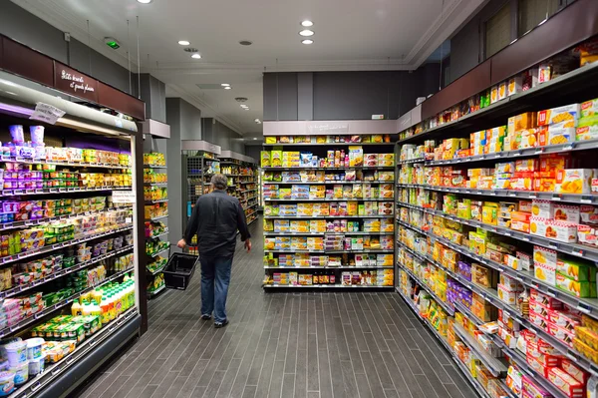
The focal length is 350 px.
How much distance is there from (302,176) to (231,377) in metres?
3.80

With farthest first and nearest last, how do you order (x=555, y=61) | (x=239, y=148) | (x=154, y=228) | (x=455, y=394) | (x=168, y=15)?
(x=239, y=148) → (x=154, y=228) → (x=168, y=15) → (x=455, y=394) → (x=555, y=61)

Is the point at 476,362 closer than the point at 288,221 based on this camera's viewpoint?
Yes

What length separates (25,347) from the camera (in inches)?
113

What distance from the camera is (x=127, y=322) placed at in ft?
14.0

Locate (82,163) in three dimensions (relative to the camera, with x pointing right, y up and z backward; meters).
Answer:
(-2.44, 0.40, -3.98)

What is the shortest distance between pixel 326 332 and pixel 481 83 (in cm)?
349

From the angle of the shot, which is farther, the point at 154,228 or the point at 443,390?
the point at 154,228

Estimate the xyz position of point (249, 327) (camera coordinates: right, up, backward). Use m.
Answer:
(-0.69, -1.81, -4.96)

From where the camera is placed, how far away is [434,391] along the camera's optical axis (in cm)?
341

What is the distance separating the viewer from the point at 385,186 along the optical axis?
21.6 feet

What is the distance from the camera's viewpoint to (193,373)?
12.3ft

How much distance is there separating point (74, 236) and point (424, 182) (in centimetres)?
439

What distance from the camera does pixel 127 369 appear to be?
12.5 feet

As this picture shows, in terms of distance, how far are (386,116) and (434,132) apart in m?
2.15

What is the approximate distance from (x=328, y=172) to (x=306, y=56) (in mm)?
2182

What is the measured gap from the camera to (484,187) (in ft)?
11.0

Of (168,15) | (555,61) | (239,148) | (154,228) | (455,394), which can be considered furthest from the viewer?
(239,148)

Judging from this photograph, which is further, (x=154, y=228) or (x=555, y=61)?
(x=154, y=228)

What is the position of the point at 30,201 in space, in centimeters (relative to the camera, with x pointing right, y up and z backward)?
(-244, -3, -321)

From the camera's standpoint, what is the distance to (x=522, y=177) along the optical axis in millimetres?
2797

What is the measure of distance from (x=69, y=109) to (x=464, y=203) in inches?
158

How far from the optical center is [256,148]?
22203 mm
